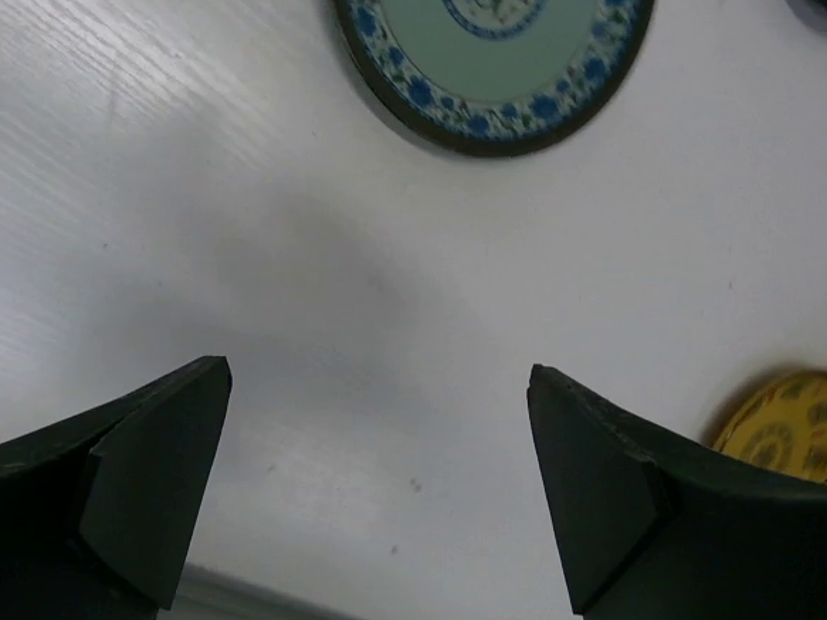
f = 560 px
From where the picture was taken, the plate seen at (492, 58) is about 239 millimeters away.
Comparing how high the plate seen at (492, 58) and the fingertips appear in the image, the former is higher.
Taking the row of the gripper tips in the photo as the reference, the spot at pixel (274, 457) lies below it.
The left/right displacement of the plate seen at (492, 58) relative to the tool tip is 46 millimeters right.
